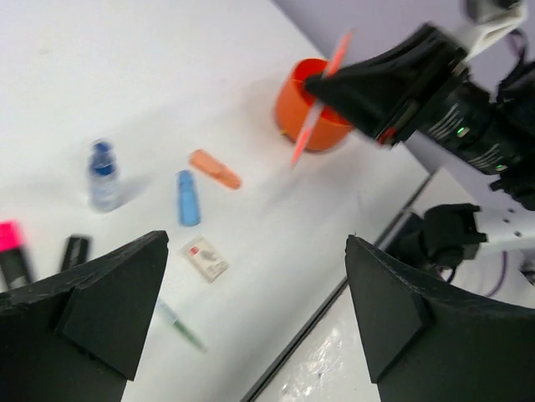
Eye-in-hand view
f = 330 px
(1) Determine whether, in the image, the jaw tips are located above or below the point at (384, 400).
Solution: In the image, the jaw tips are above the point at (384, 400).
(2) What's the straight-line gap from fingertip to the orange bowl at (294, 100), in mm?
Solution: I estimate 429 mm.
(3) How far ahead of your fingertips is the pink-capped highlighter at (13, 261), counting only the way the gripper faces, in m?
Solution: 0.087 m along the approach axis.
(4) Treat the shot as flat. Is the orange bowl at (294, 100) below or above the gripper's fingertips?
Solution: The orange bowl at (294, 100) appears above the gripper's fingertips in the shot.
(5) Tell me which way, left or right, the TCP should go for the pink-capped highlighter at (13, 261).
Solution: From what I can see, left.
